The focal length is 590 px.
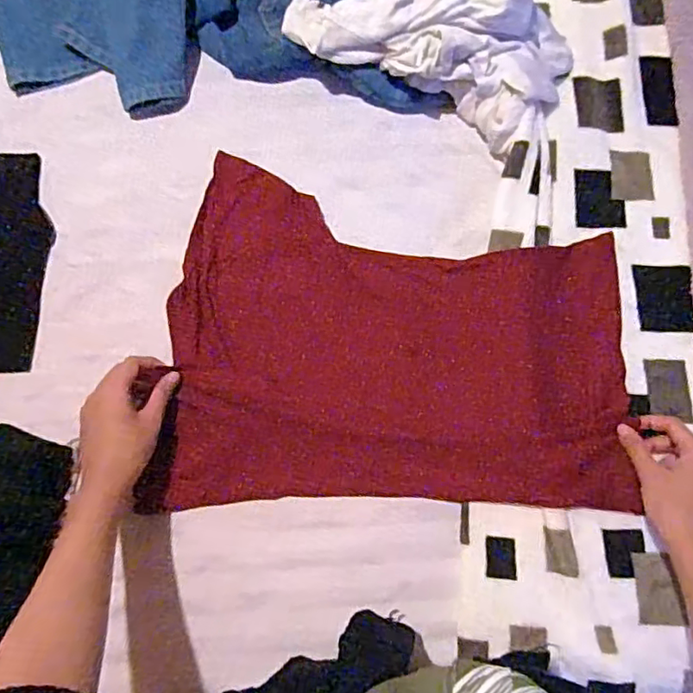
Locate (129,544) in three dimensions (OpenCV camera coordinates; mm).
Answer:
(-190, 174, 533)

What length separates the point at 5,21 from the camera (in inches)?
24.01

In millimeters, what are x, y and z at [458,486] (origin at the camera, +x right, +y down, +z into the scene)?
(102, 126, 535)

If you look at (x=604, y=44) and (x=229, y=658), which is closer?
(x=229, y=658)

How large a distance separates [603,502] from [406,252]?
291 mm

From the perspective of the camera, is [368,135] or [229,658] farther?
[368,135]

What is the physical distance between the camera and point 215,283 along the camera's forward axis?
0.571 m

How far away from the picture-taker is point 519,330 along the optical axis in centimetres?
55.2

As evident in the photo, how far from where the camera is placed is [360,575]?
525 millimetres

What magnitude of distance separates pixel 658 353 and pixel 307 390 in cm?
33.1

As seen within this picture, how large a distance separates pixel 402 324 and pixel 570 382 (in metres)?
0.165

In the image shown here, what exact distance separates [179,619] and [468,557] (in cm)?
25.9

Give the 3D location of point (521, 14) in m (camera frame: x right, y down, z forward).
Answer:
(0.164, -0.310, 0.533)

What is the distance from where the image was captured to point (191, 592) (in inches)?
20.67

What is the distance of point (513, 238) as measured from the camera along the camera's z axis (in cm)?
55.1

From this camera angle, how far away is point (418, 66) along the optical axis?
1.774 feet

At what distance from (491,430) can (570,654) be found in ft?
0.641

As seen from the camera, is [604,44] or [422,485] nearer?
[422,485]

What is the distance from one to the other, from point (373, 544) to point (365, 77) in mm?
442

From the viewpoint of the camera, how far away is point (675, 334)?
0.548m

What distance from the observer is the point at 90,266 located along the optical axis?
1.891 feet
